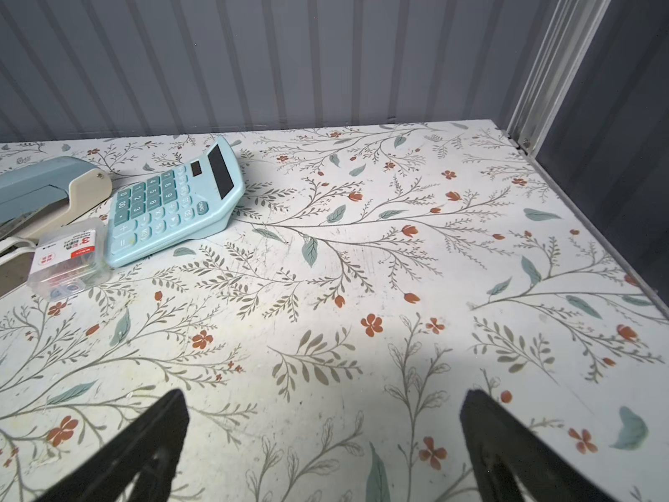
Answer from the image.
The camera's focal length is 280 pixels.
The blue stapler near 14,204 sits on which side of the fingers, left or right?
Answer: Left
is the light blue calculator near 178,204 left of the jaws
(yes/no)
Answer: Yes
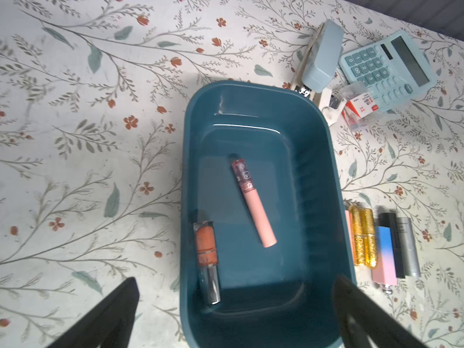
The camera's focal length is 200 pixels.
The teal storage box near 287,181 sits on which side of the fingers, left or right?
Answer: Right
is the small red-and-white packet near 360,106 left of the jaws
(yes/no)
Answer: No
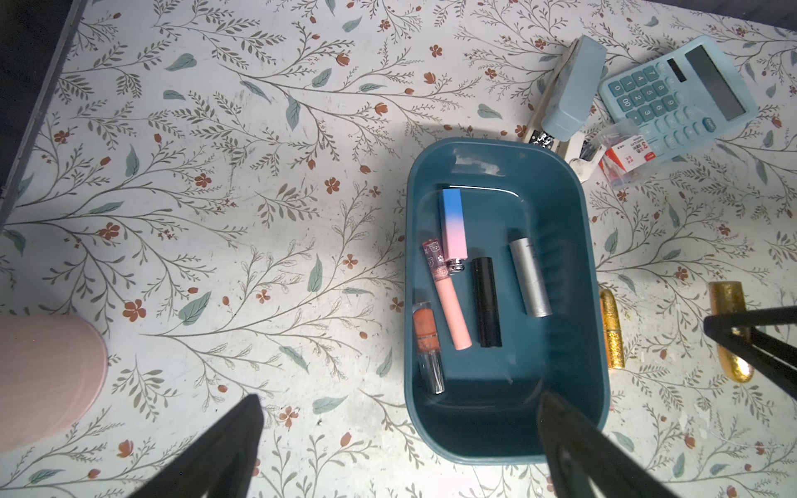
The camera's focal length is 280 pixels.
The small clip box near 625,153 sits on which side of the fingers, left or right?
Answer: Right
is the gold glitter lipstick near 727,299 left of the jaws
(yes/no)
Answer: No
